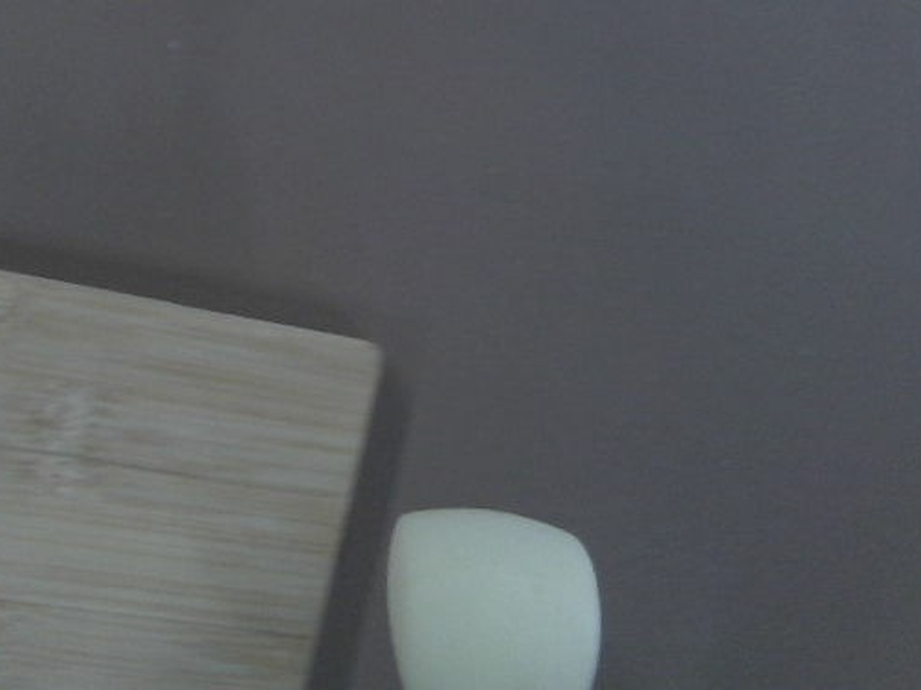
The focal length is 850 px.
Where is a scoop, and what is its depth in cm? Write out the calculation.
Position in the image: (492, 589)
Endpoints: (388, 599), (597, 599)
Size in the image = 597 - 388 = 209 px
Actual size: about 3.3 cm
Depth = focal length * actual size / size in the image = 850 * 3.3 / 209 = 13.4 cm
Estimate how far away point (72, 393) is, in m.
0.180
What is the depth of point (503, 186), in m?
0.217
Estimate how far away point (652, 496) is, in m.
0.226
